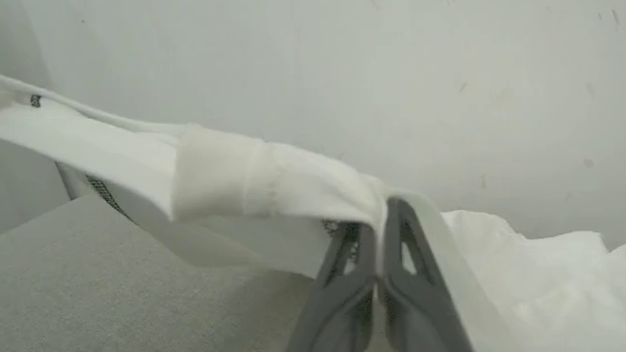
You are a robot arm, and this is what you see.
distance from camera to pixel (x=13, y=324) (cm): 42.9
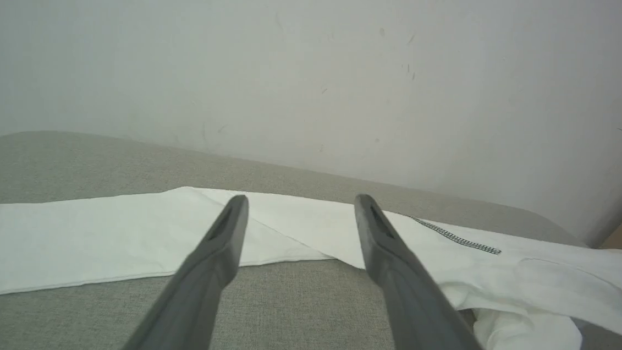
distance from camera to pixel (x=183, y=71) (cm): 53.8
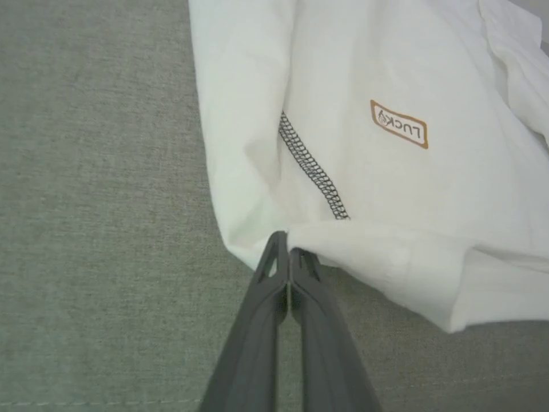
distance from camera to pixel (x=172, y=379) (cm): 11.8
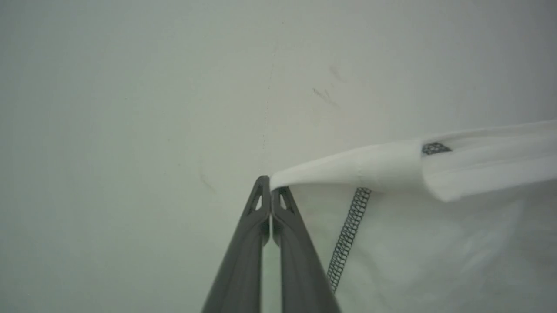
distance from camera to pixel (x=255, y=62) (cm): 20.0
